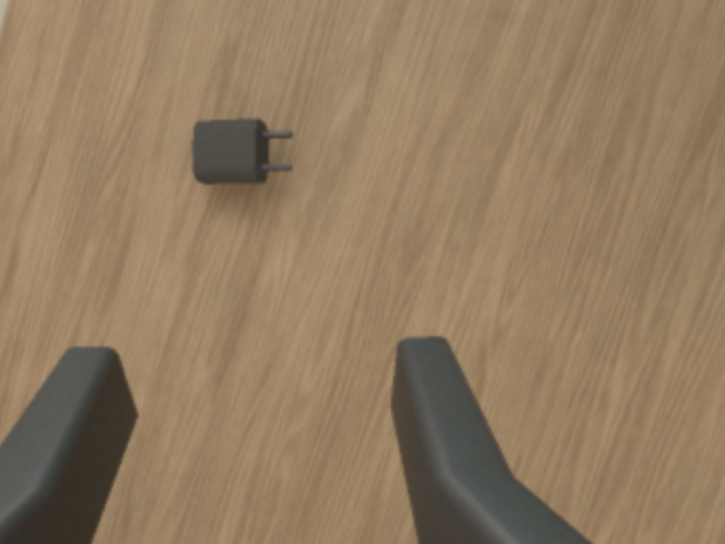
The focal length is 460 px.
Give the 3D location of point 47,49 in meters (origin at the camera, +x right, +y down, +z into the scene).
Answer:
(-0.220, -0.155, 0.291)

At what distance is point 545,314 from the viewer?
0.258m

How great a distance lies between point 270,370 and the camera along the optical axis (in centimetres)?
28.0

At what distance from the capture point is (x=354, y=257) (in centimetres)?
27.0

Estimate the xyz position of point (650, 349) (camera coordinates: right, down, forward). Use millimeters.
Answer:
(145, 39, 252)

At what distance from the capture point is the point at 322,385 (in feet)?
0.905

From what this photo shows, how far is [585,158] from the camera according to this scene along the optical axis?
0.824ft

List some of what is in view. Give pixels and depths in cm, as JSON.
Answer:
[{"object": "charger", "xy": [234, 152], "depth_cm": 25.1}]

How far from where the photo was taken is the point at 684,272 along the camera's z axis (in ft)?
0.815

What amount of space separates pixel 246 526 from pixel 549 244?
24.4 cm

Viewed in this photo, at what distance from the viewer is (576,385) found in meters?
0.258

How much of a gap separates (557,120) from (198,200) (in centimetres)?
21.3

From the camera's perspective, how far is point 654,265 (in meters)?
0.250
